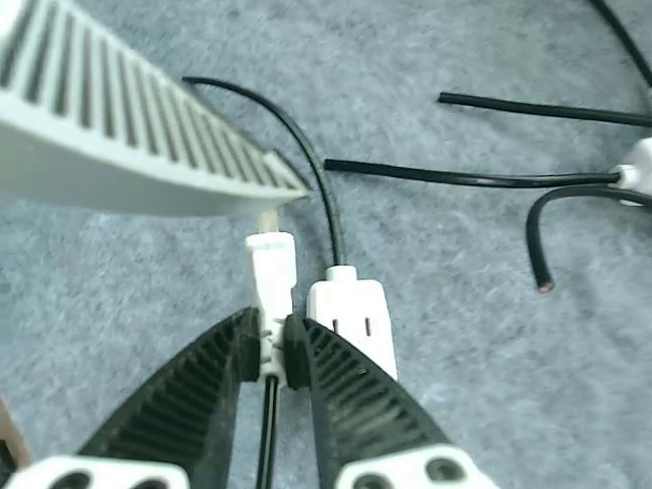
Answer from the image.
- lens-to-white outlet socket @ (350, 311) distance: 6.8 inches
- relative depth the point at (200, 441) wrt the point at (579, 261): -5.5 inches
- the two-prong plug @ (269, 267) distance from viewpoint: 5.0 inches
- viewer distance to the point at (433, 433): 3.3 inches
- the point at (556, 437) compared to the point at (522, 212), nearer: the point at (556, 437)
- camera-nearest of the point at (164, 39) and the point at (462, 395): the point at (462, 395)
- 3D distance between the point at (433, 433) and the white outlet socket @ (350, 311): 3.5 inches
